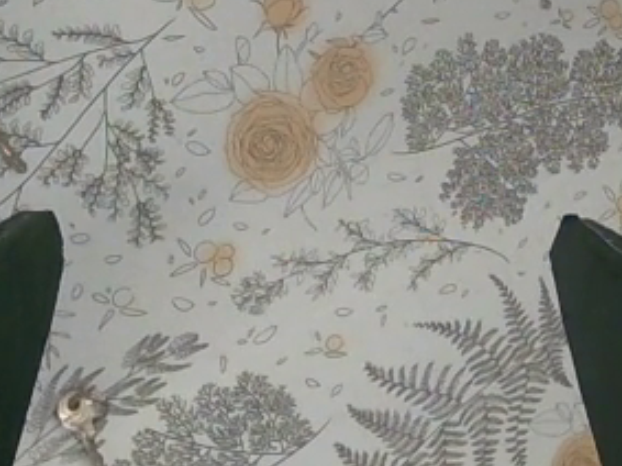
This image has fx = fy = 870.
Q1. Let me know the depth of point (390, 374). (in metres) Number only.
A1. 0.394

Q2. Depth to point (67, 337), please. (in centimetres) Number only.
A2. 33.8

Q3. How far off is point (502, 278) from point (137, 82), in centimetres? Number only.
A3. 19.1

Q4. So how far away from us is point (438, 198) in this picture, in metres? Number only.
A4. 0.385

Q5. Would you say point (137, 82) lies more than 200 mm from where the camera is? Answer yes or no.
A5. yes

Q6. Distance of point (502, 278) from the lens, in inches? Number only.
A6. 16.0

